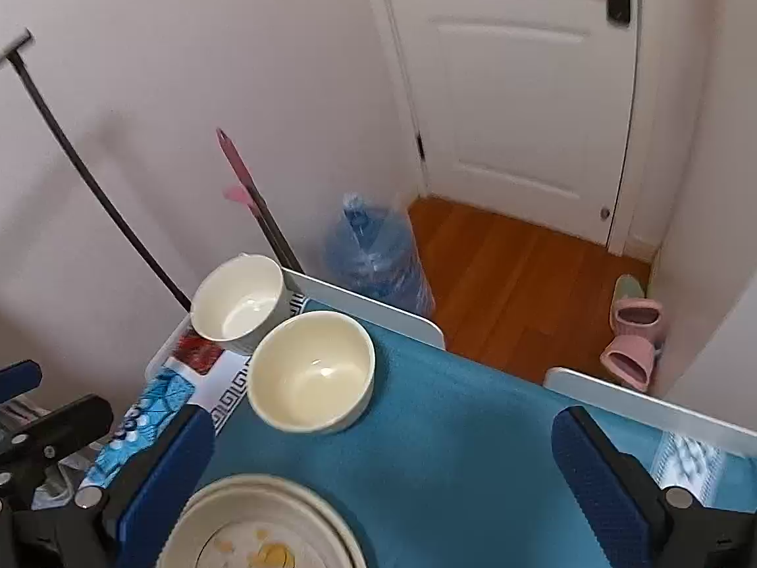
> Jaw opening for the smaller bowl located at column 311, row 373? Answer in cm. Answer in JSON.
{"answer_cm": 11.5}
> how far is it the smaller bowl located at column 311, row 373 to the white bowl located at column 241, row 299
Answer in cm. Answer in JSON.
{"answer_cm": 13.8}
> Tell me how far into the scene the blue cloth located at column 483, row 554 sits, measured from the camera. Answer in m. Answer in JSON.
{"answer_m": 0.263}
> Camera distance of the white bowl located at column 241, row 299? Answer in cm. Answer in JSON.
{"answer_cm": 45.9}
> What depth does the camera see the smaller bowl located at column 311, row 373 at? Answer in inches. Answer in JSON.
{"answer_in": 15.4}
